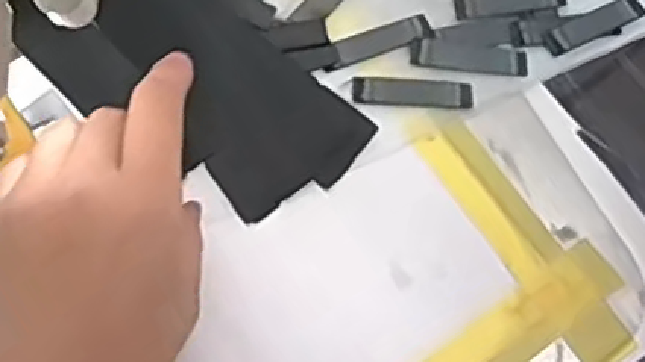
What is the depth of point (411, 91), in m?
0.38
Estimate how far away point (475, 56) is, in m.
0.39
